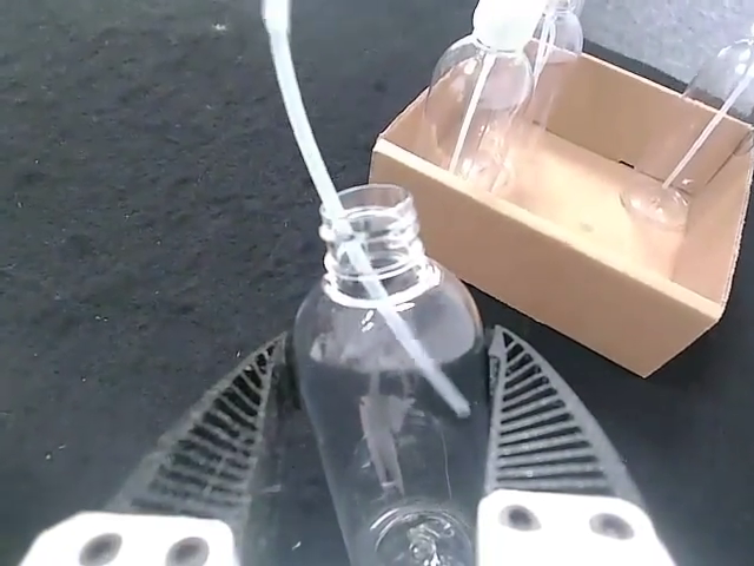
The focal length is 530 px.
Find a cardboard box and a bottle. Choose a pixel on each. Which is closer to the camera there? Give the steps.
Cardboard box: pixel (634, 291), depth ≈ 21.7 cm
Bottle: pixel (402, 459), depth ≈ 12.2 cm
Comparison: 12.2 < 21.7
Closer: bottle
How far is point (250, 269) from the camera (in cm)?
24.8
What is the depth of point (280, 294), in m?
0.242
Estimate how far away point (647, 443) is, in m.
0.218
